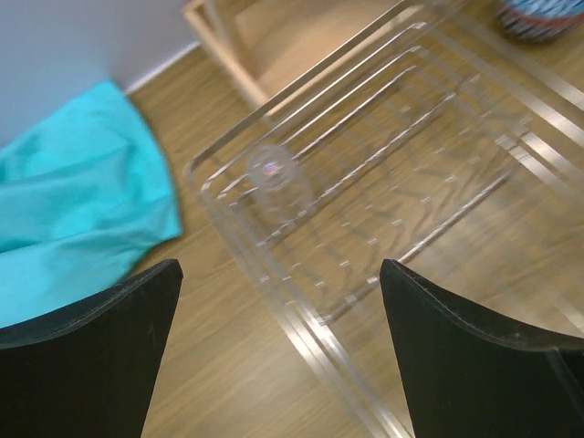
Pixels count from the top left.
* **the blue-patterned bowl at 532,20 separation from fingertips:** 0.431 m
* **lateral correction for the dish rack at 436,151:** right: 0.176 m
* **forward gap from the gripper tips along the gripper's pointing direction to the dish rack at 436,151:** 0.256 m
